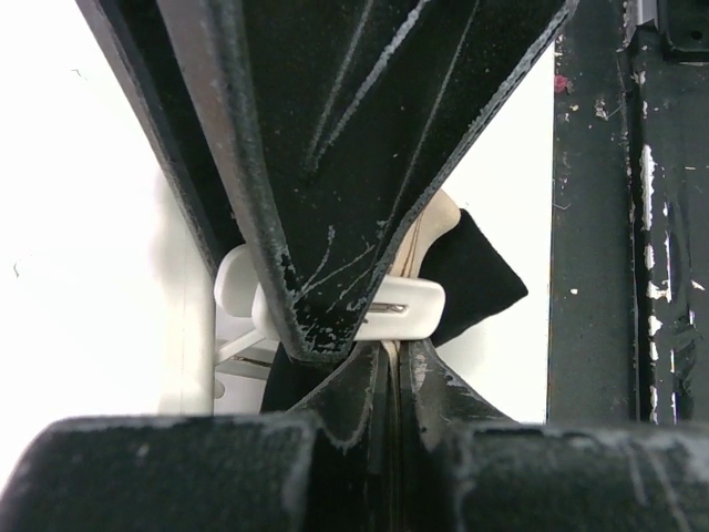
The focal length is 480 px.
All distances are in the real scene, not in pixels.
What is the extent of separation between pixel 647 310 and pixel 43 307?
327 millimetres

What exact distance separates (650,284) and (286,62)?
220 millimetres

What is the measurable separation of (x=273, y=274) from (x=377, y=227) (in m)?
0.021

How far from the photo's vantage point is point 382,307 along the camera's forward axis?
0.109 meters

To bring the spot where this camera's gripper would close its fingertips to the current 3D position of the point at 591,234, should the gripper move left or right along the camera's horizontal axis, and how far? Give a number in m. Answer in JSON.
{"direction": "right", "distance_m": 0.114}

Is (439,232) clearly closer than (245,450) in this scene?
No

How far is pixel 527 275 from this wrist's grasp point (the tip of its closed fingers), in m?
0.114

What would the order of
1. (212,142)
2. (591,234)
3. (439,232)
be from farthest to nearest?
(591,234) → (439,232) → (212,142)

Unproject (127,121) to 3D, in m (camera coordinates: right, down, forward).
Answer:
(-0.142, -0.092, 0.318)

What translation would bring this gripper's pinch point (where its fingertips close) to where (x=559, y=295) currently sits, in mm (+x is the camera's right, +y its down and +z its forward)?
(94, -4, 92)

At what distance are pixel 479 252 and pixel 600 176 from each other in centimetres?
15.3

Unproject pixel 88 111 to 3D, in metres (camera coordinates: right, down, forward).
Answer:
(-0.171, -0.100, 0.327)

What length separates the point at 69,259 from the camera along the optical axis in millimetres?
297

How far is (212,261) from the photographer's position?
0.092 m

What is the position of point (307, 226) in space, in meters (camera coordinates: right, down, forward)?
(-0.007, -0.006, 0.075)

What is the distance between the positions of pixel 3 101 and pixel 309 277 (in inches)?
14.50

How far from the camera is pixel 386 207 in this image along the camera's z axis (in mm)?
84

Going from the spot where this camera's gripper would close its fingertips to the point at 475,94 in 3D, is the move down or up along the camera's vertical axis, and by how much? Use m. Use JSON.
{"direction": "up", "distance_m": 0.048}

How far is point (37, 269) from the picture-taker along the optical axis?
11.81 inches

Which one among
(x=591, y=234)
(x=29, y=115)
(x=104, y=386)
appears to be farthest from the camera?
(x=29, y=115)

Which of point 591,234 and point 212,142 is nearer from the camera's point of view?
point 212,142

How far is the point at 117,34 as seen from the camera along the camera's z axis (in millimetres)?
70

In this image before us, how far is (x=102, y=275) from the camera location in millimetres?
289

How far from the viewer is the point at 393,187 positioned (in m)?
0.084

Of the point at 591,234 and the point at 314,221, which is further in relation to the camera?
the point at 591,234

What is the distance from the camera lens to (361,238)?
83 mm

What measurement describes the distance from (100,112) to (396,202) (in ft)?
1.007
